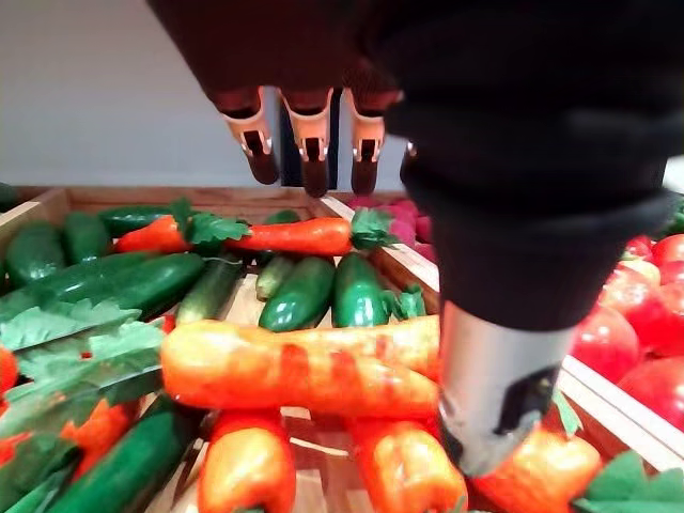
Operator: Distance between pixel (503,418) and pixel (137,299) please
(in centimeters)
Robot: 25.9
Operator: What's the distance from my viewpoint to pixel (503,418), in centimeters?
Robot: 7.5
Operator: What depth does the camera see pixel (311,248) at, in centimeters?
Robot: 33.8
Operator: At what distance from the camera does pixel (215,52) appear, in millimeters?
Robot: 79
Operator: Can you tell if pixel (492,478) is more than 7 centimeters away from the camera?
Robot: yes
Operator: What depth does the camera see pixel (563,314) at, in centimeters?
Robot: 6.3
